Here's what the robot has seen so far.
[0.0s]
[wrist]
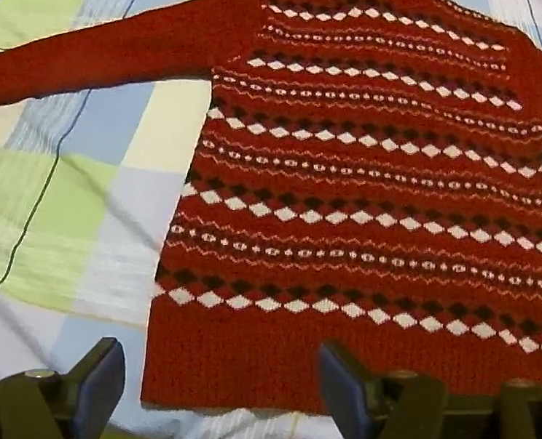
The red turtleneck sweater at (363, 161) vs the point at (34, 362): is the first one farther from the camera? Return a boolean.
true
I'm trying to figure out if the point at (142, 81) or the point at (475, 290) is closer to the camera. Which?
point at (475, 290)
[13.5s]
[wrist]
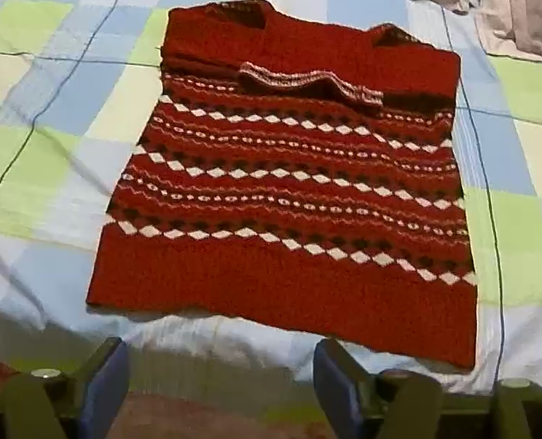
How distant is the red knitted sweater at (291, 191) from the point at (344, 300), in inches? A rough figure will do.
6
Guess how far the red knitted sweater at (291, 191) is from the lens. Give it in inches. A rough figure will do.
23
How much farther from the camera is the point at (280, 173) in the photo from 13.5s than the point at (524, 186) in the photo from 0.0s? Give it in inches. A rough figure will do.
3
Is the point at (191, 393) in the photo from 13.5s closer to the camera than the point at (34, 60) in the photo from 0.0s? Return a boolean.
true
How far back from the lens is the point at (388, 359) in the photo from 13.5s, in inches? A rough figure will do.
19
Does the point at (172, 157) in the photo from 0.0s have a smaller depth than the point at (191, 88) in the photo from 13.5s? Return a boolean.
true
